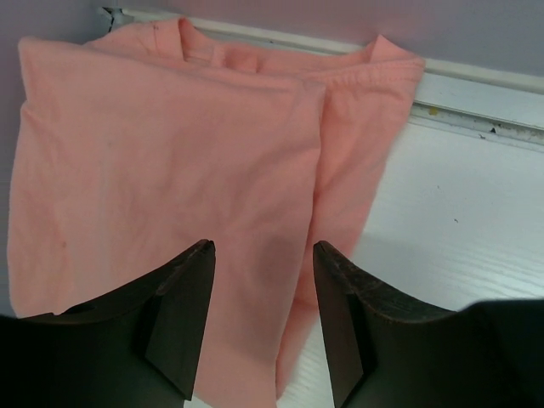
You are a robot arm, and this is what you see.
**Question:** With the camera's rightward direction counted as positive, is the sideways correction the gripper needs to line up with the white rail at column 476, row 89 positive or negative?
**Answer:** positive

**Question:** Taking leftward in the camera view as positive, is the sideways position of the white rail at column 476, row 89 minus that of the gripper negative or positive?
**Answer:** negative

